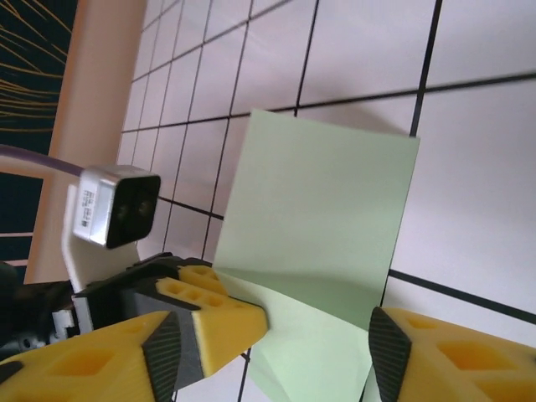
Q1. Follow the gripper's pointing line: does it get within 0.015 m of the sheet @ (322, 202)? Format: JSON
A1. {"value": false}

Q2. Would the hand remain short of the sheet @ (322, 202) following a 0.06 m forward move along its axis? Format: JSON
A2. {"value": true}

